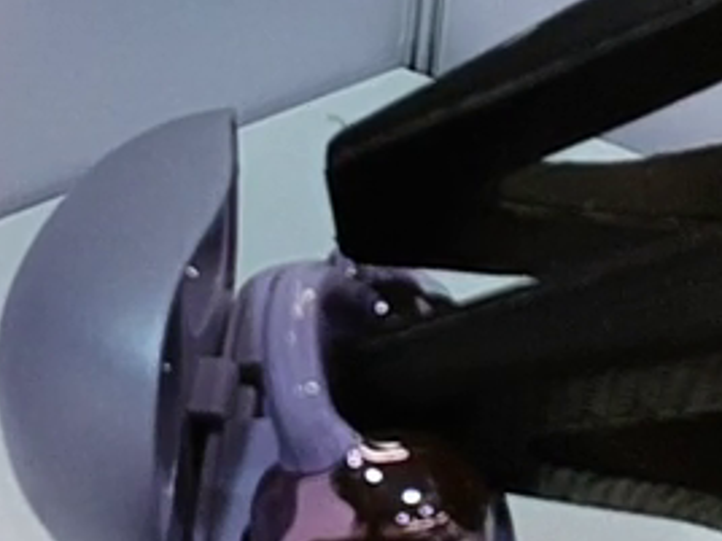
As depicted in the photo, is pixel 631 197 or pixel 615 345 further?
pixel 631 197

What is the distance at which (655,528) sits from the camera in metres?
0.460

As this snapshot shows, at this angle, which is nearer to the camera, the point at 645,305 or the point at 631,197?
the point at 645,305

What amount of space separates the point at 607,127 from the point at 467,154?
13mm

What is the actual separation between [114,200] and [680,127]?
0.768m

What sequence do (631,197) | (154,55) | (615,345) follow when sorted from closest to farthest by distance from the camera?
(615,345), (631,197), (154,55)

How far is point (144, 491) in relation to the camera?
0.070m

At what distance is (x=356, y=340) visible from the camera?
2.87 inches

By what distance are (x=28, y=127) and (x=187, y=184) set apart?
2.051 ft

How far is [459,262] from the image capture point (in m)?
0.098

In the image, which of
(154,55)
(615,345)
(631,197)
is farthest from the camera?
(154,55)

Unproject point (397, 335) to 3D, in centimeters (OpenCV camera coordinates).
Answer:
(0.3, 0.5, 7.0)

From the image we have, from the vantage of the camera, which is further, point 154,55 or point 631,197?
point 154,55

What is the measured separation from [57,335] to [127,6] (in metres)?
0.663

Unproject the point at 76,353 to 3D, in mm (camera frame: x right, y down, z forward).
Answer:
(-23, 7, 72)

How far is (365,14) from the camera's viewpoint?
92.4cm

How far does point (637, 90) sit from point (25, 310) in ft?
0.186

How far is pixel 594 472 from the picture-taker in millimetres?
75

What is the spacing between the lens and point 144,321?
7.3 centimetres

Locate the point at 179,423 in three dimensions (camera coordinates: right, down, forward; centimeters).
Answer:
(-1.5, 1.3, 7.4)

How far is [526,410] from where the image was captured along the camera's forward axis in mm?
65

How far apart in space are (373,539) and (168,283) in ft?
0.088

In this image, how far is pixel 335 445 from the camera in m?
0.068
